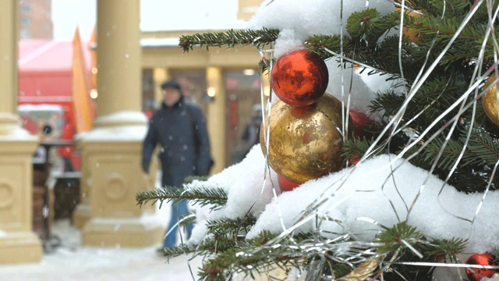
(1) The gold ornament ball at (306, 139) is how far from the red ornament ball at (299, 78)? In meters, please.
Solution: 0.089 m
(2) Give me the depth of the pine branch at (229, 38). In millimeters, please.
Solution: 1692 mm
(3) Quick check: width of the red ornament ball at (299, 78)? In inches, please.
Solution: 3.1 in
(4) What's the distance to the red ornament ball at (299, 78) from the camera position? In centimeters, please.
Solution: 163.8 cm
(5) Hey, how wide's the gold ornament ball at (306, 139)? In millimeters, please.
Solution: 130 mm
